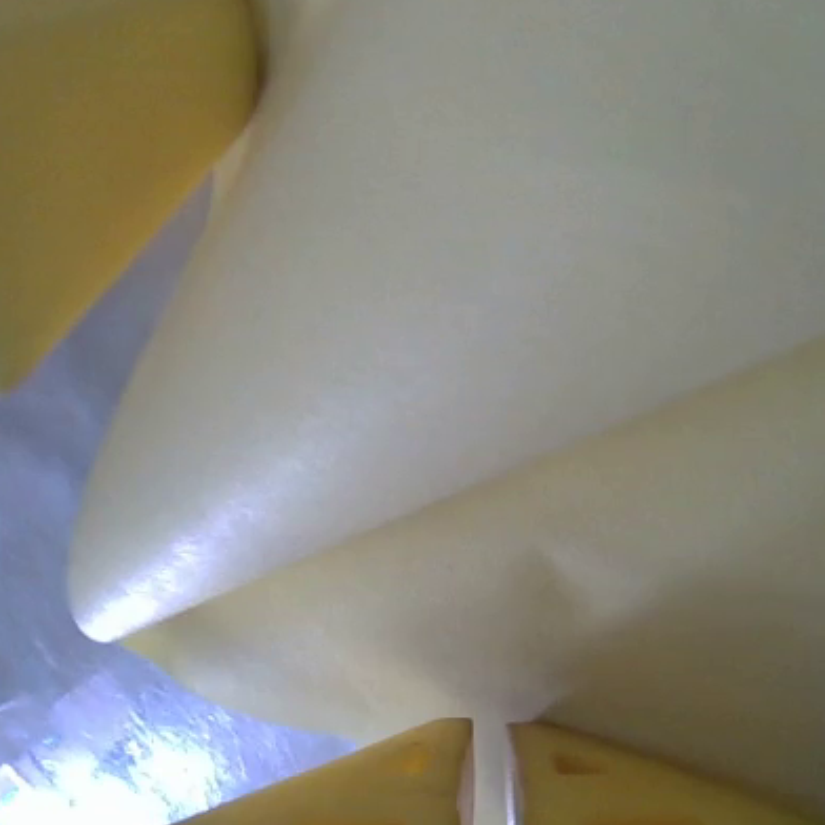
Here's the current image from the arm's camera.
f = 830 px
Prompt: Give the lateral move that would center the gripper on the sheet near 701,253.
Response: 0.014 metres right.

